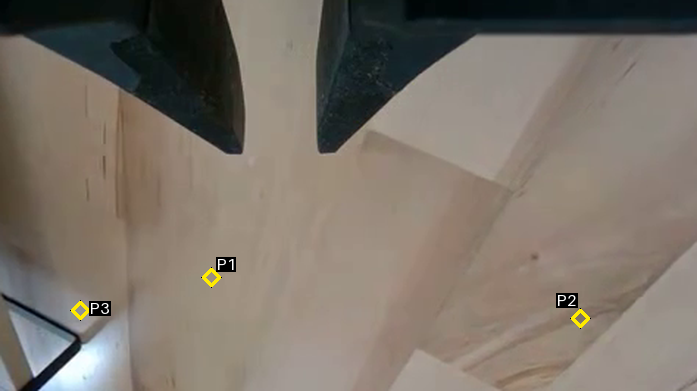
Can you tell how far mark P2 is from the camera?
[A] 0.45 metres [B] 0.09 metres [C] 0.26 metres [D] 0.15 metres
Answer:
D
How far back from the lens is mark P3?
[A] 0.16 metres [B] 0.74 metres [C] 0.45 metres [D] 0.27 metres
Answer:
D
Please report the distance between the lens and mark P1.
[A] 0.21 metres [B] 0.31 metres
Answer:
A
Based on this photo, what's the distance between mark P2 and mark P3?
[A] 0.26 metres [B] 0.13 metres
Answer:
A
